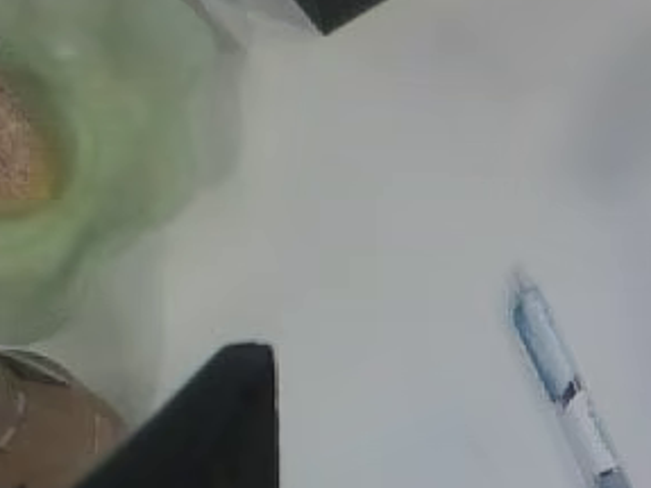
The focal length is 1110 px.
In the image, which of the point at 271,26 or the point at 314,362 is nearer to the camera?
the point at 314,362

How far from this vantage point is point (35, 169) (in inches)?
19.74

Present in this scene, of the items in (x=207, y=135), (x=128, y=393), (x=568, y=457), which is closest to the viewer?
(x=568, y=457)

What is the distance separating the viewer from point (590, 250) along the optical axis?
19.57 inches

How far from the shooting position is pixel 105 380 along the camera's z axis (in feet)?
1.643

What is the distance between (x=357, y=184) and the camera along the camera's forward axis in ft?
1.712

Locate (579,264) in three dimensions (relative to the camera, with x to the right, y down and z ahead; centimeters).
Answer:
(11.4, 1.0, 49.5)

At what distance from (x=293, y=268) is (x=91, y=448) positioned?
0.403 feet

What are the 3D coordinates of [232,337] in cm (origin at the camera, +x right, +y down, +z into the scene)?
(-4.0, 4.0, 50.2)

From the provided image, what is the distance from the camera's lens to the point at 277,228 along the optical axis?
1.699 ft

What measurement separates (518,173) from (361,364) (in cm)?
11.4

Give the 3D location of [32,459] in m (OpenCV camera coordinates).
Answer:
(-0.095, 0.070, 0.397)

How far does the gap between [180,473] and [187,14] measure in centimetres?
42.8

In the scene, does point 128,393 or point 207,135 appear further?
point 207,135

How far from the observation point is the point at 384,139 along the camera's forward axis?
1.736 ft

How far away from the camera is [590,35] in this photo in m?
0.538

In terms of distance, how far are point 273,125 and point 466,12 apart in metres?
0.113

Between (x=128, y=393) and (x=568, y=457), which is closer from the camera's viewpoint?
(x=568, y=457)

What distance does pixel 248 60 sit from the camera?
0.553m

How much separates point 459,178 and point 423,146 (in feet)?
0.078

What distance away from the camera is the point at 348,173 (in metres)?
0.524

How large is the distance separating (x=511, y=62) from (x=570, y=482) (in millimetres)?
201

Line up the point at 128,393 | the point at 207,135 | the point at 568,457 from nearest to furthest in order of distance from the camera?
1. the point at 568,457
2. the point at 128,393
3. the point at 207,135
